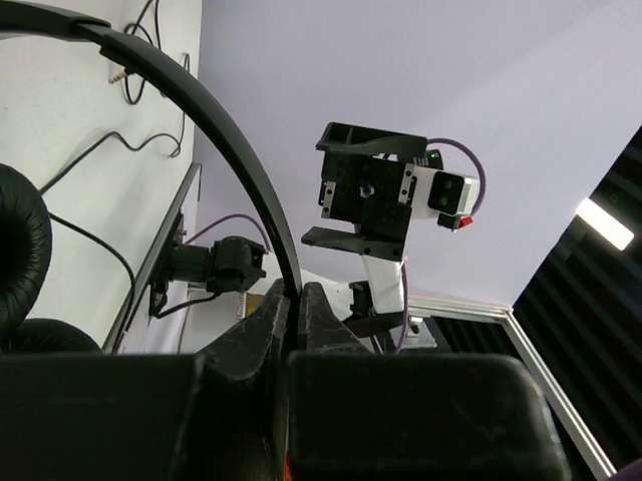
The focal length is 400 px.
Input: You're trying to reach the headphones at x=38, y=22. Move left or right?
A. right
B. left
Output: B.
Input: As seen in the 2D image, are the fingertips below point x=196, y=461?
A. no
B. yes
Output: A.
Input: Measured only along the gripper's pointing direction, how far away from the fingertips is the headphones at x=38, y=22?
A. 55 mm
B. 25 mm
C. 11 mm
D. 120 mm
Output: B.
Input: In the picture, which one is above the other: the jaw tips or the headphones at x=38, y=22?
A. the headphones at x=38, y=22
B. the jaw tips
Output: A.
